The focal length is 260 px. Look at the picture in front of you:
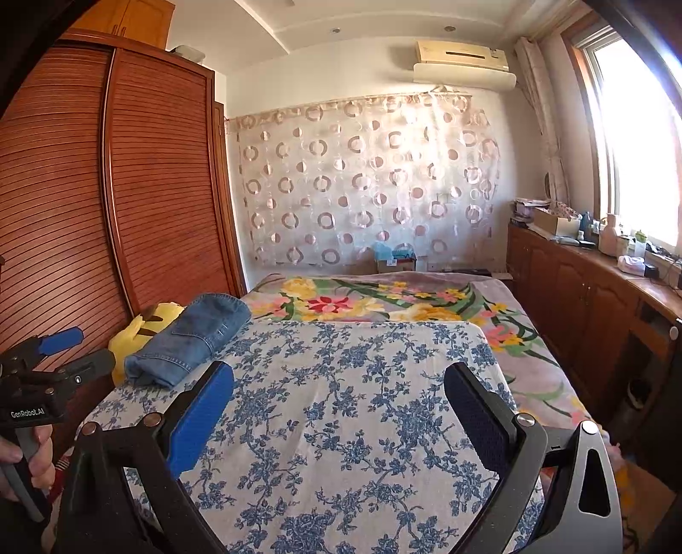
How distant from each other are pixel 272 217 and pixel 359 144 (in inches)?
37.37

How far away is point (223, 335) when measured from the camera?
45.3cm

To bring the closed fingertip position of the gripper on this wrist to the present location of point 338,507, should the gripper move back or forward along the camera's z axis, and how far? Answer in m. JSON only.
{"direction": "forward", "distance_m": 0.056}

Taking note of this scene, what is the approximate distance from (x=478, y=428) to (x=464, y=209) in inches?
82.76

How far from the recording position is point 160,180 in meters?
0.84

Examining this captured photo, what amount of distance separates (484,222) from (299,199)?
1.53 meters

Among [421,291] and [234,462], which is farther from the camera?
[421,291]

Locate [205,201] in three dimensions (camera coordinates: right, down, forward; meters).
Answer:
(-0.668, -0.448, 1.153)

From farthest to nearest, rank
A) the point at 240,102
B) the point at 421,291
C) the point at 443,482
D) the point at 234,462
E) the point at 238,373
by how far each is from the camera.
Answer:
the point at 240,102
the point at 421,291
the point at 238,373
the point at 234,462
the point at 443,482

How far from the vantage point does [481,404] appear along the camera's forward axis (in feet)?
0.25

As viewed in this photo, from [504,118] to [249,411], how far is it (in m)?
2.43

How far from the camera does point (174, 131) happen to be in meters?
0.85

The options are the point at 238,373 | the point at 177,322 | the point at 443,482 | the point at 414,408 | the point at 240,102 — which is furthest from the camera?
the point at 240,102

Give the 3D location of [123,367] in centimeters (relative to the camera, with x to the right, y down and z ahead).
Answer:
(-60.1, 21.6, 53.0)

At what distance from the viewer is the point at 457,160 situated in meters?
1.70

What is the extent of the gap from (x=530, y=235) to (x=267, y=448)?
6.456 ft

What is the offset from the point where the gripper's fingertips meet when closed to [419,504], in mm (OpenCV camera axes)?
(74, 162, 46)

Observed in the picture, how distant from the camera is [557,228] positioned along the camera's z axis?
116.4cm

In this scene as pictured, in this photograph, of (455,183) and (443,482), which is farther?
(455,183)

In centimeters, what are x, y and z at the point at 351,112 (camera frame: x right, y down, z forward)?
(10.1, -139.2, 171.5)

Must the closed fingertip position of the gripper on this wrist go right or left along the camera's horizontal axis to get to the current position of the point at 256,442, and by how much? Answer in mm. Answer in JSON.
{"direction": "left", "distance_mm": 97}

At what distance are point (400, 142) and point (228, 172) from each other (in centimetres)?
149.4

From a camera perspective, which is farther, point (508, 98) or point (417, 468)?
point (508, 98)

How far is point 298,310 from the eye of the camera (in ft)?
3.85

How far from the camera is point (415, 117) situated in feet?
5.38

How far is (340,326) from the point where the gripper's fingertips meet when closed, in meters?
0.38

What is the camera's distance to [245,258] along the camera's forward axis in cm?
234.3
